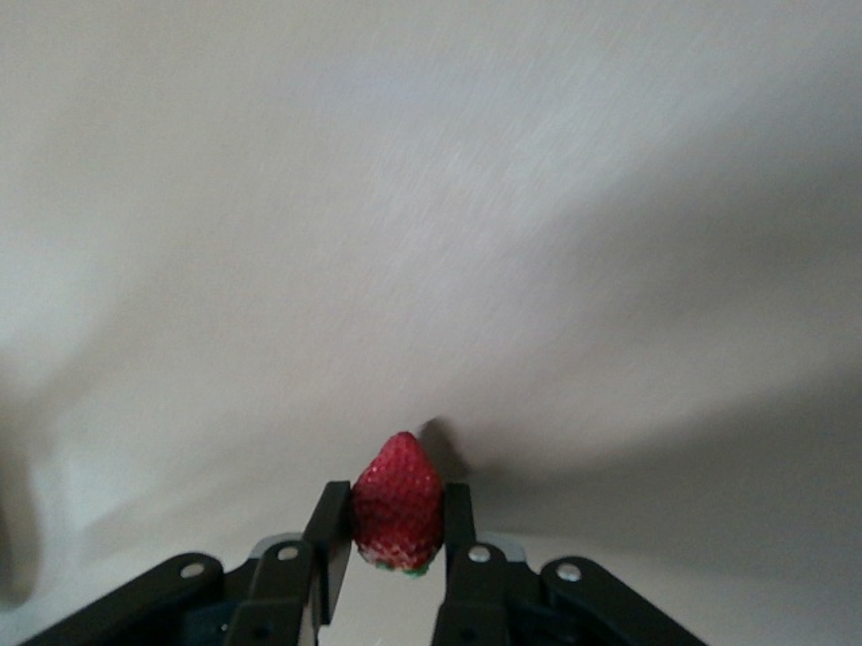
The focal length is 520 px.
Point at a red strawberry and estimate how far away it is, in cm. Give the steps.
Pixel: (396, 498)
Edges: (397, 435), (397, 568)
Size in pixels = 568 - 435 = 133 px
True size ~ 3.6 cm
Depth = focal length * true size / size in pixels = 520 * 3.6 / 133 = 14.1 cm
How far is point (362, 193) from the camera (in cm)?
15.2
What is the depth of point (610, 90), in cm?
12.1
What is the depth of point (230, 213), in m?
0.17
